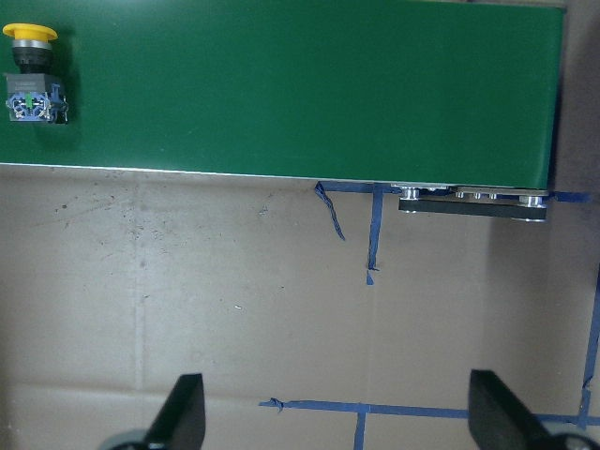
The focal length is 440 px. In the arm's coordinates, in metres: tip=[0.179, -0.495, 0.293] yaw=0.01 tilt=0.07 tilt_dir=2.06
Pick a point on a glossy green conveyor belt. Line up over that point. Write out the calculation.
Glossy green conveyor belt: pixel (351, 89)
Where the gripper would land: (323, 265)
Gap right in the picture ≈ 0.026 m
Gap up in the picture ≈ 0.163 m
Picture right, in the arm's axes = (cos(yaw), sin(yaw)) = (cos(0.01), sin(0.01)) = (1.000, 0.010)
Picture up, in the arm's axes = (-sin(yaw), cos(yaw)) = (-0.010, 1.000)
Move = gap right × picture right + gap up × picture up = 0.026 × (1.000, 0.010) + 0.163 × (-0.010, 1.000) = (0.024, 0.163) m
New position = tip + move = (0.179, -0.495) + (0.024, 0.163) = (0.203, -0.332) m
Length of the move = √(0.024² + 0.163²) = 0.165 m
Lined up before moving (within 0.02 m)? 0.165 ≥ 0.02, so no
